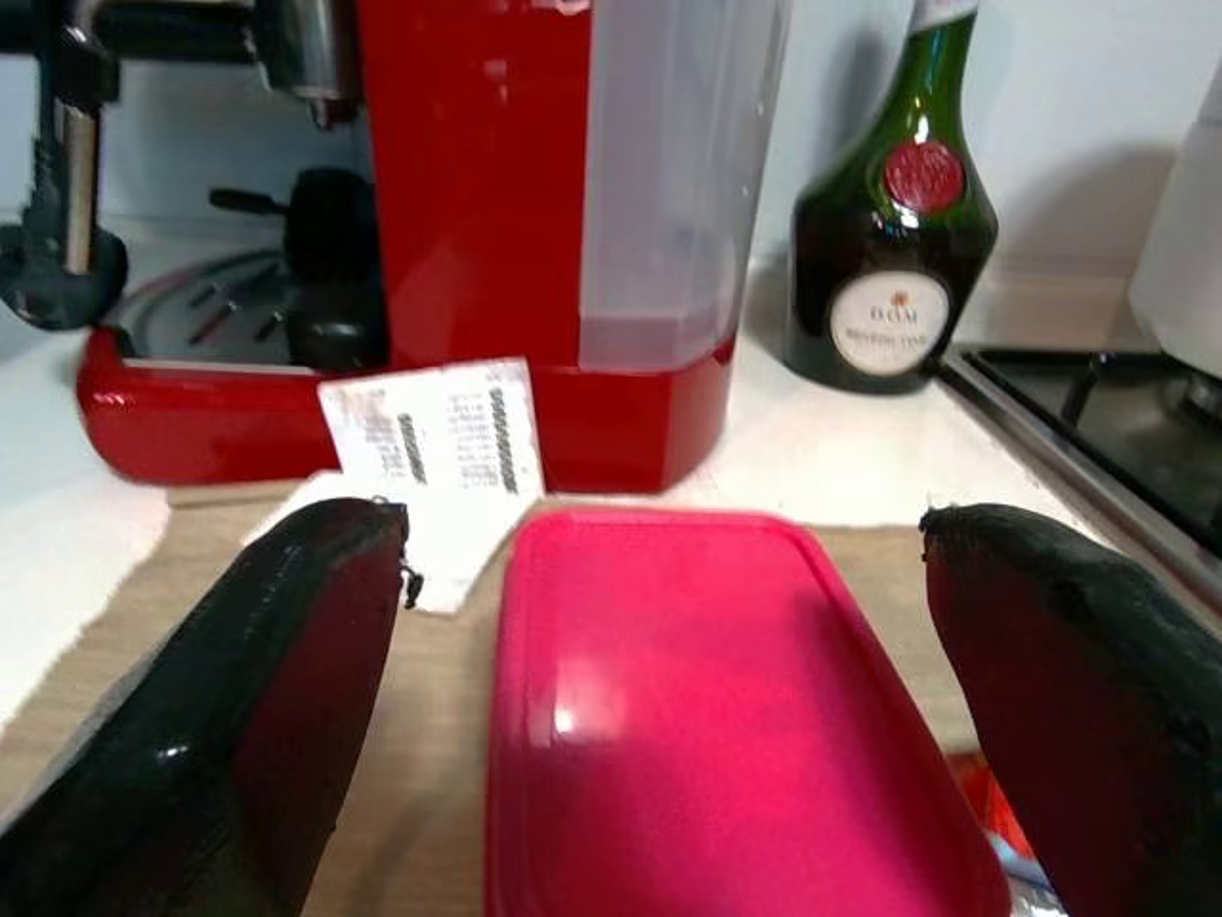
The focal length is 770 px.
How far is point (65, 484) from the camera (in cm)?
26.9
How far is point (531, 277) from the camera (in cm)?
23.1
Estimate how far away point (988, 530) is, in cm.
8.8
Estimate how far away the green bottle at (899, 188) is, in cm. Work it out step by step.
True size ~ 7.9 cm
Edges: (839, 160), (998, 236)
Size in pixels = sqrt((998 - 839)**2 + (236 - 160)**2) = 176 px
Depth = focal length * true size / size in pixels = 770 * 7.9 / 176 = 34.6 cm
